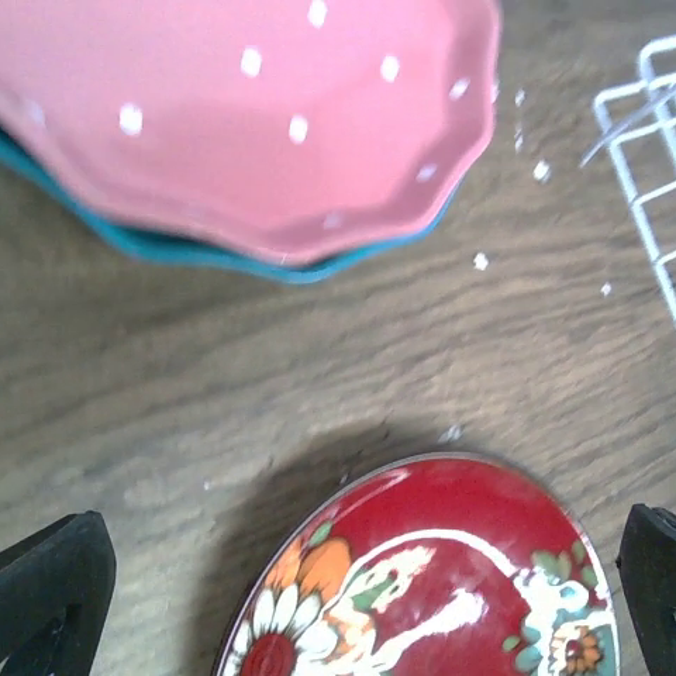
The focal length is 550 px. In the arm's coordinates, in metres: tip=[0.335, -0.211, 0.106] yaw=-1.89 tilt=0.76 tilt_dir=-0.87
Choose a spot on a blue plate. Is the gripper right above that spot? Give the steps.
Blue plate: at (152, 247)
Spot straight below the gripper: (238, 501)
Offset right in the image: about -0.033 m
Offset up in the image: about 0.072 m
Image right, in the arm's axes = (cos(yaw), sin(yaw)) = (cos(-1.89), sin(-1.89)) = (-0.314, -0.949)
Image up, in the arm's axes = (-sin(yaw), cos(yaw)) = (0.949, -0.314)
Move = offset right * image right + offset up * image up = -0.033 * (-0.314, -0.949) + 0.072 * (0.949, -0.314) = (0.079, 0.009) m
Goal = tip + move = (0.335, -0.211) + (0.079, 0.009) = (0.414, -0.202) m
Length of the move = sqrt(0.079^2 + 0.009^2) = 0.080 m
Lined up (within 0.02 m)? 0.080 >= 0.02, so no
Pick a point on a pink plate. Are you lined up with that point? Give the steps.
Pink plate: at (293, 133)
Spot straight below the gripper: (238, 501)
Offset right in the image: about 0.007 m
Offset up in the image: about 0.117 m
Image right, in the arm's axes = (cos(yaw), sin(yaw)) = (cos(-1.89), sin(-1.89)) = (-0.314, -0.949)
Image up, in the arm's axes = (-sin(yaw), cos(yaw)) = (0.949, -0.314)
Move = offset right * image right + offset up * image up = 0.007 * (-0.314, -0.949) + 0.117 * (0.949, -0.314) = (0.109, -0.043) m
Goal = tip + move = (0.335, -0.211) + (0.109, -0.043) = (0.444, -0.254) m
Length of the move = sqrt(0.109^2 + (-0.043)^2) = 0.117 m
Lined up (within 0.02 m)? 0.117 >= 0.02, so no
